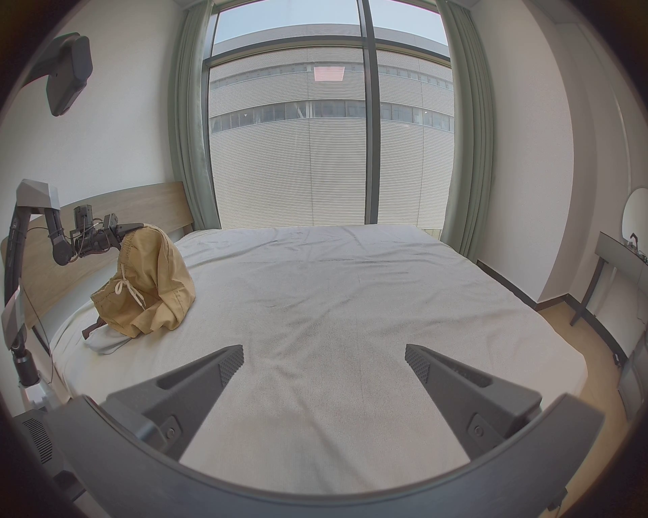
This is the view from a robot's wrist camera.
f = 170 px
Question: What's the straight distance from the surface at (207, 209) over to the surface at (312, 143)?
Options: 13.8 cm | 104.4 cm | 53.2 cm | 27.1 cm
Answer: 104.4 cm

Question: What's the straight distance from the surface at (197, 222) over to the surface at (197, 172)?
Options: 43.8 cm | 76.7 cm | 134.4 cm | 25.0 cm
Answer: 43.8 cm

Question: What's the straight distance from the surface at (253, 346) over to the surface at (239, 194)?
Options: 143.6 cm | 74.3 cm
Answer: 143.6 cm

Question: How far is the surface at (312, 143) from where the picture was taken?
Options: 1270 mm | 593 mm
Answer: 1270 mm

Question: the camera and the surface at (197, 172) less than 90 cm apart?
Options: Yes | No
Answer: No

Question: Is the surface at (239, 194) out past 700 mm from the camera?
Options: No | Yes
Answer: Yes

